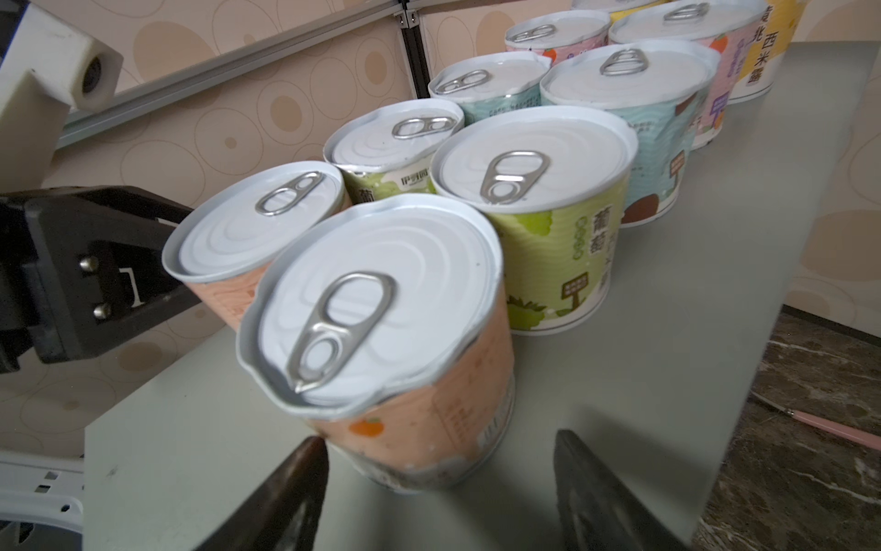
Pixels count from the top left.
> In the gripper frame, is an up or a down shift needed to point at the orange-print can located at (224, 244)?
In the gripper's own frame, pointing straight at the orange-print can located at (224, 244) requires the gripper to move up.
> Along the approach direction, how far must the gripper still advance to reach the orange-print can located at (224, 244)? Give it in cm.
The fingertips would draw level with the orange-print can located at (224, 244) after a forward move of 5.0 cm.
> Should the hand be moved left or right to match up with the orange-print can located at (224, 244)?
Measured against the claw, the orange-print can located at (224, 244) lies left.
